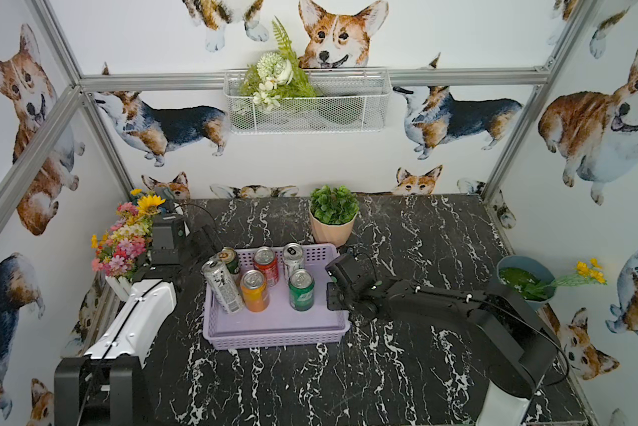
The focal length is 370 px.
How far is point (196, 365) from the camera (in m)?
0.89
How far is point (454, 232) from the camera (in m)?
1.15
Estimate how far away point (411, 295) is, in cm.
63.6
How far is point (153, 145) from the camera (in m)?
1.11
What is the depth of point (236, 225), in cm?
117.4
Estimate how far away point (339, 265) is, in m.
0.74
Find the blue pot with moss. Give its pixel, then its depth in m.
(545, 278), 0.915 m
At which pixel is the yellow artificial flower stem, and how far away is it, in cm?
(586, 272), 82.5 cm
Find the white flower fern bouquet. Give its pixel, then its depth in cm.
(278, 75), 78.9 cm
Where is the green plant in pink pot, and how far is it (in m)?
(333, 211), 1.019 m
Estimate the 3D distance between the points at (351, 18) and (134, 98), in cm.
59.0
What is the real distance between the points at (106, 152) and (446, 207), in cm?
106.1
